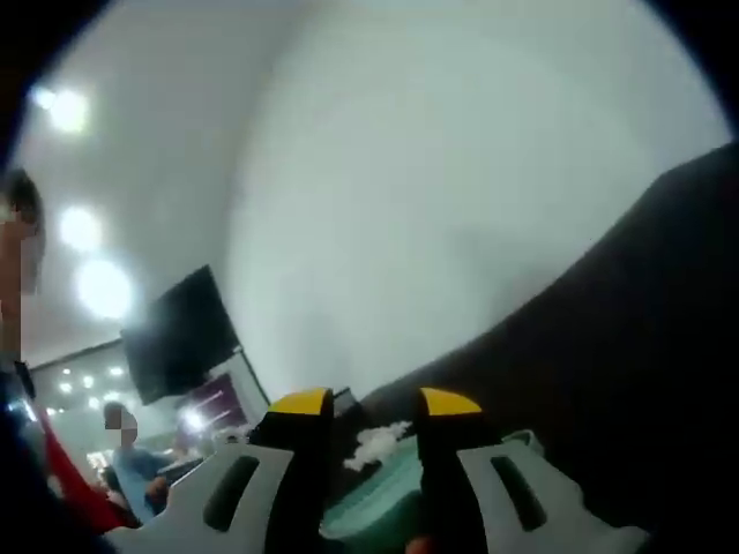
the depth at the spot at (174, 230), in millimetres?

It's about 1356 millimetres away.

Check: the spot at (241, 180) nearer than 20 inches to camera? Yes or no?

No

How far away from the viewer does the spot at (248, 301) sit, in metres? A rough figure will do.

Depth: 1.84 metres.

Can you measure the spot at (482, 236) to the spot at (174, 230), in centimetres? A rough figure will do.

Close to 195 centimetres.

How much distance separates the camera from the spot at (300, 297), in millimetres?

Approximately 1209 millimetres.

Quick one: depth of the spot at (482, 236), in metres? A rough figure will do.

I'd estimate 0.55 metres.

